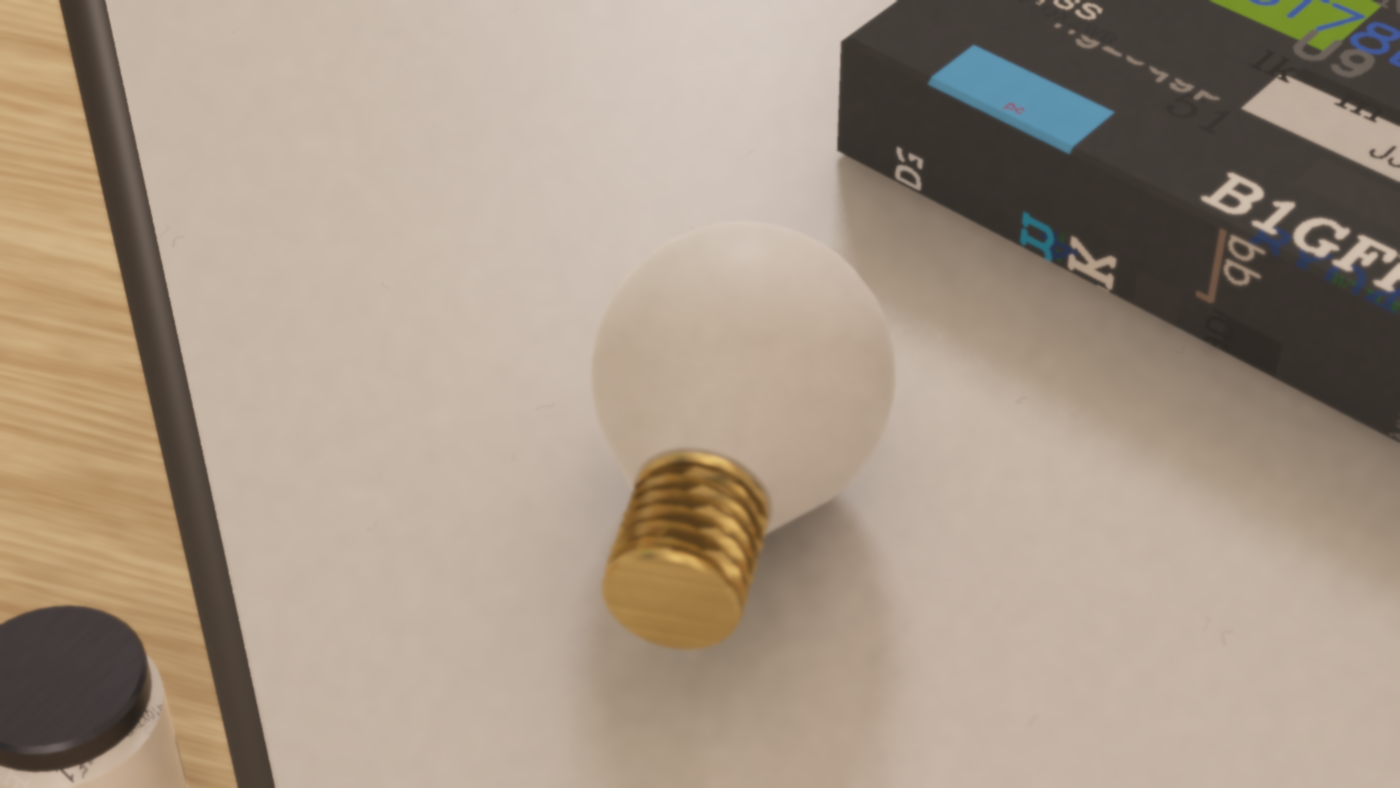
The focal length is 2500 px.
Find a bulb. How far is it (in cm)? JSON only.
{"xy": [730, 414], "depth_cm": 29.3}
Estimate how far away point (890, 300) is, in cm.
35.2
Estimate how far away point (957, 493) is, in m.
0.325
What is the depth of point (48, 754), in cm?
92.8
